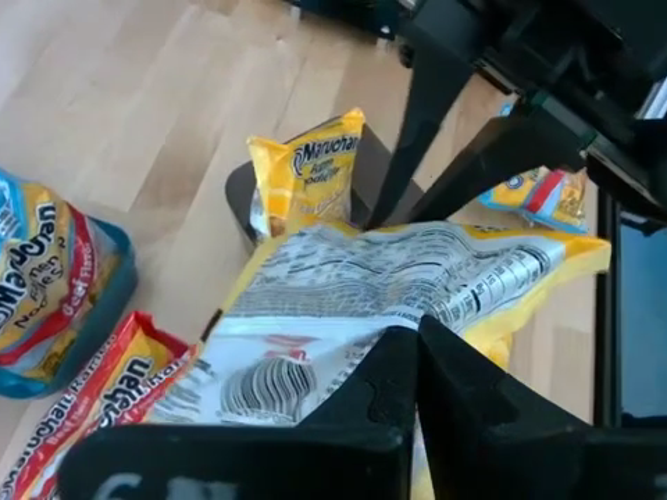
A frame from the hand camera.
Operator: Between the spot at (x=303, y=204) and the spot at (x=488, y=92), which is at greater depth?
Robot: The spot at (x=488, y=92)
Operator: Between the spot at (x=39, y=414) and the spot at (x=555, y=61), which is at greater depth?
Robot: The spot at (x=39, y=414)
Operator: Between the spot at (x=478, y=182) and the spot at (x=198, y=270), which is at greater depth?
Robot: The spot at (x=198, y=270)
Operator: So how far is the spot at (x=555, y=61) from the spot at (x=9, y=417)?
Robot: Approximately 413 millimeters
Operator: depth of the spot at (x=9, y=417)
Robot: Approximately 344 millimeters
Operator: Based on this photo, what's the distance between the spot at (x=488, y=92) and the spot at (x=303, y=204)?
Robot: Approximately 341 millimeters
